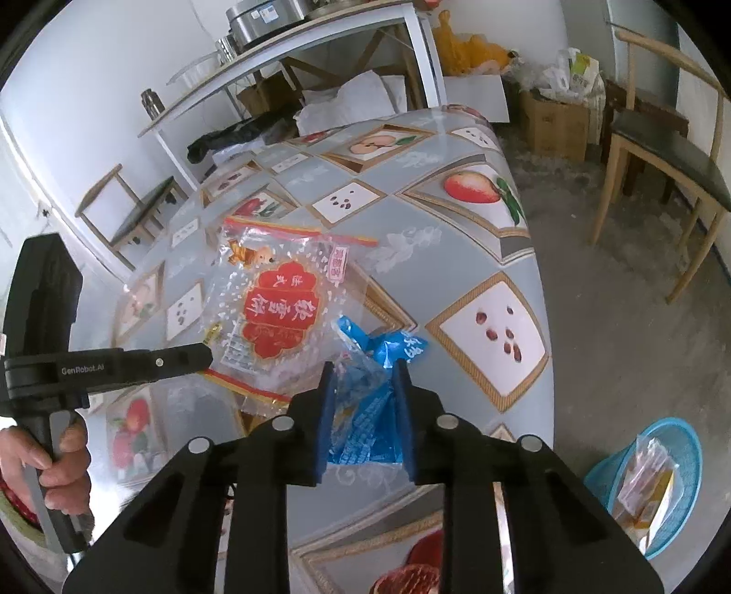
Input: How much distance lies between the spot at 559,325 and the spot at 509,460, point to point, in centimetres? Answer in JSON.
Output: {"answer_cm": 68.0}
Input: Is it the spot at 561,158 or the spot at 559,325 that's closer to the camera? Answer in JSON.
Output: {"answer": "spot at 559,325"}
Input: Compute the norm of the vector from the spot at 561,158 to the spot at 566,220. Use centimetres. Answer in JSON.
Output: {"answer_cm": 49.6}
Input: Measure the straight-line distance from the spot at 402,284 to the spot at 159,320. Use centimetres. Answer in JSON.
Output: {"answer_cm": 27.6}
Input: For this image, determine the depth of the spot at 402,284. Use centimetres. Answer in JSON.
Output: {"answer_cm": 18.7}
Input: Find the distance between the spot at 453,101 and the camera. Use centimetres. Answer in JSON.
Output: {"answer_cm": 113.0}
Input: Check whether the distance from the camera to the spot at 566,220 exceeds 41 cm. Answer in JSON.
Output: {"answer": true}
